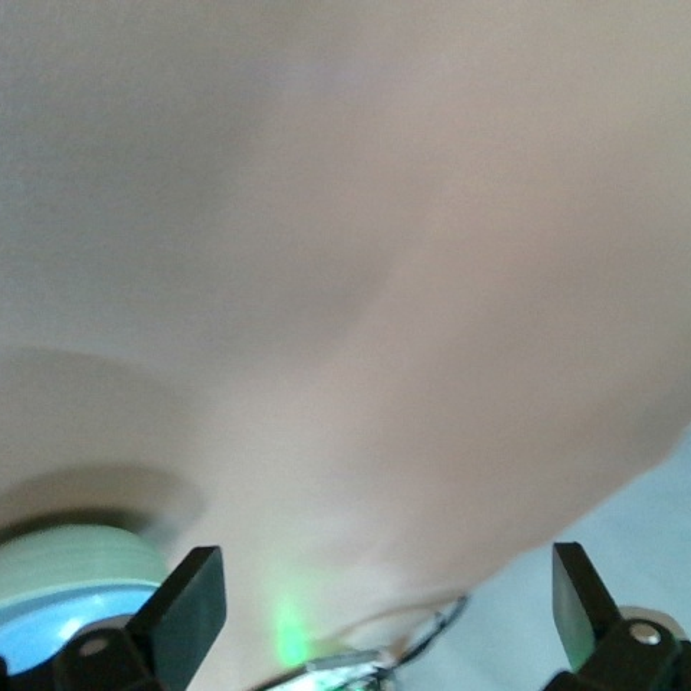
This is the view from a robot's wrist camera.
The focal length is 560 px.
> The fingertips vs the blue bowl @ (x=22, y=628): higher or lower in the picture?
Higher
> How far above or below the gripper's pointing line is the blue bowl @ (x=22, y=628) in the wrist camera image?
4.3 in down
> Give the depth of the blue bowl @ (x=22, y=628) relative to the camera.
Approximately 11.9 in
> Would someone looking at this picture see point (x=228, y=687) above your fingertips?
No
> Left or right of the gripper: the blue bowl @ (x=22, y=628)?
Left
